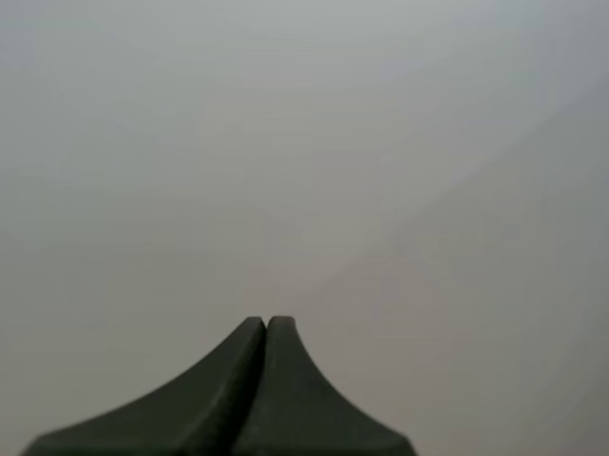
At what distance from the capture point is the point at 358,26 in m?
0.308

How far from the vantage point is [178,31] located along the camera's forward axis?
0.310m

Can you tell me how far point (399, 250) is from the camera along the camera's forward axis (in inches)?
13.98

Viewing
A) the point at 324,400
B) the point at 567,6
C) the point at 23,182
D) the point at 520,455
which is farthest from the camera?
the point at 520,455

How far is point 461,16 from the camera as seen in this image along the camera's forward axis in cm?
30.5

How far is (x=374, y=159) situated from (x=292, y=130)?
0.069m

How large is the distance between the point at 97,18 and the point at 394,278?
12.26 inches

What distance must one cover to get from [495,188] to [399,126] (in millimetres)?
97

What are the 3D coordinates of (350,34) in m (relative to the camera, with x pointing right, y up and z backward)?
(0.035, 0.146, -0.310)

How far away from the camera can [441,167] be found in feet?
1.100

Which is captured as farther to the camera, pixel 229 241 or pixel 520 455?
pixel 520 455

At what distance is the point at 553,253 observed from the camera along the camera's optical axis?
355 mm

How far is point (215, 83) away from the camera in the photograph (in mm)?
319

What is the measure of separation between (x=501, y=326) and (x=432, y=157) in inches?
6.75

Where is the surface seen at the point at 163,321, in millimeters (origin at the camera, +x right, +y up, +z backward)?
(-126, -84, -377)

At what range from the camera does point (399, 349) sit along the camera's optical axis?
1.255 feet

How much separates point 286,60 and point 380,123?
8.8cm

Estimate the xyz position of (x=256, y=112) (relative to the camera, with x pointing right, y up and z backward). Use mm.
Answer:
(-38, 91, -325)

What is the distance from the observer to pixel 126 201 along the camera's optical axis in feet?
1.135

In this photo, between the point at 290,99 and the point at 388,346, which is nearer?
the point at 290,99

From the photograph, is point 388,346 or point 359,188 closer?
point 359,188

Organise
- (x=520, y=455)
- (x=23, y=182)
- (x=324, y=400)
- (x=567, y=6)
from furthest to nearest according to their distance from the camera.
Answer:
(x=520, y=455), (x=23, y=182), (x=567, y=6), (x=324, y=400)

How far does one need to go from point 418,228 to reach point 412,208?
0.70 inches
